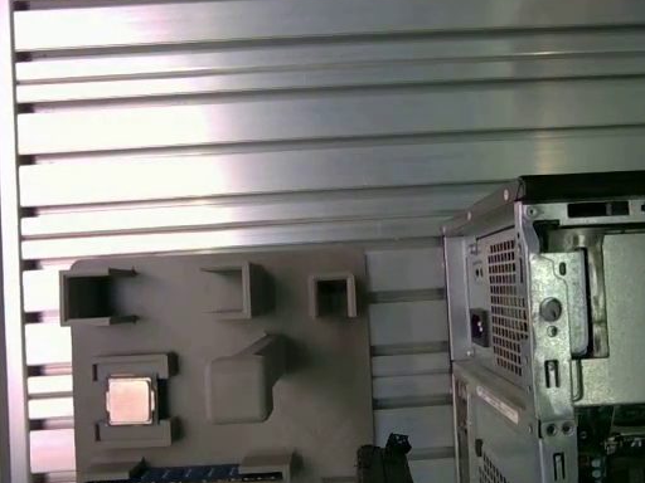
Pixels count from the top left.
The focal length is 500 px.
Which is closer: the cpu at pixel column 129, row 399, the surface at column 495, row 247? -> the surface at column 495, row 247
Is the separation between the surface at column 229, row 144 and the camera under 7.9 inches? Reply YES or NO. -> NO
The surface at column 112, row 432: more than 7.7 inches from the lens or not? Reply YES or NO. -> YES
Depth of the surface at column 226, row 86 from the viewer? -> about 15.5 inches
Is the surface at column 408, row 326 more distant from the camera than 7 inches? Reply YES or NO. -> YES
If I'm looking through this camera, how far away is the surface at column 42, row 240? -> about 15.4 inches
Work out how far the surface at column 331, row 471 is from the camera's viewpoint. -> about 14.1 inches
